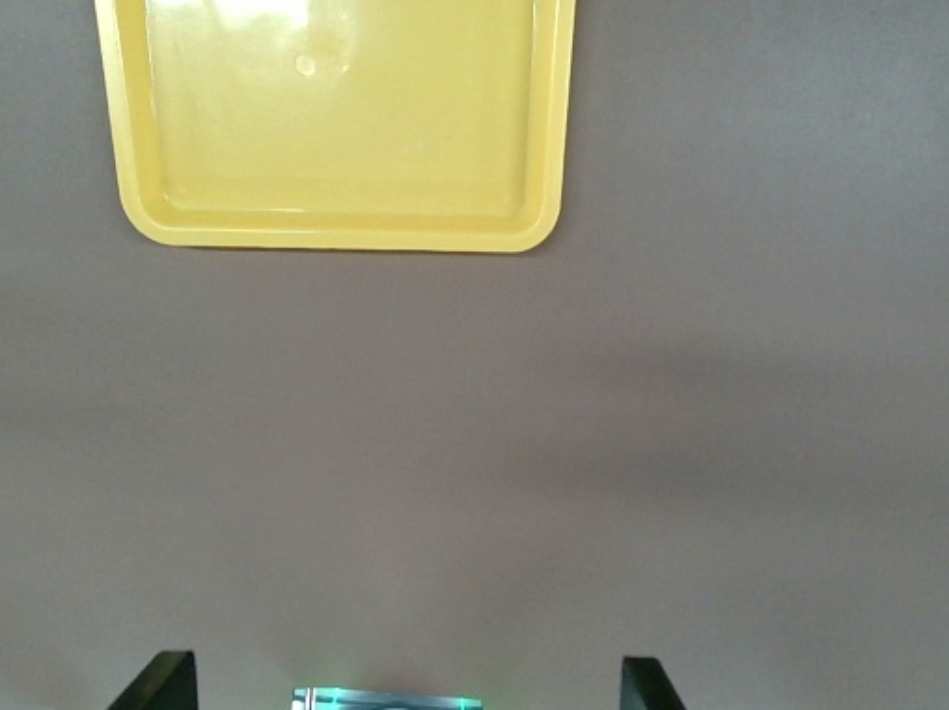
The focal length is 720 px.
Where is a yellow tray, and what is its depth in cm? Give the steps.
Pixel: (336, 125)
Opposite edges: (109, 105), (567, 105)
Apparent size = 567 - 109 = 458 px
Real size ≈ 33.4 cm
Depth = focal length * real size / apparent size = 720 * 33.4 / 458 = 52.5 cm
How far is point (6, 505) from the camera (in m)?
0.653
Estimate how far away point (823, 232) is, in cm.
59.6
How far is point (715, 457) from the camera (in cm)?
66.5
